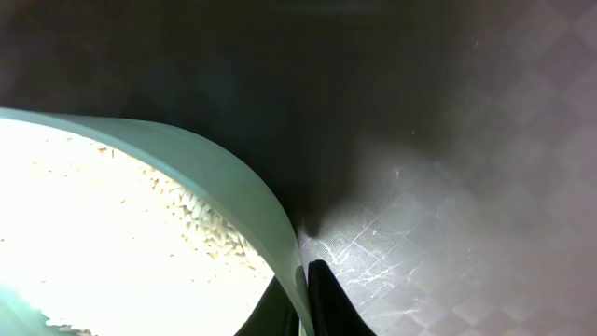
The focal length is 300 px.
In the comparison between the point at column 49, row 322 and the point at column 434, row 173, the closer to the camera is the point at column 434, row 173.
The vector from the point at column 49, row 322 to the point at column 145, row 216 has a length of 7.4 centimeters.
The camera is separated from the point at column 145, row 216 by 9.0 centimeters.
Measured from the camera, the point at column 560, row 187 is 9.0 centimeters away.
In this image, the depth of the point at column 70, row 268 is roughly 10.3 centimeters.
The distance from the camera to the point at column 233, row 147 is 9.2 centimeters.
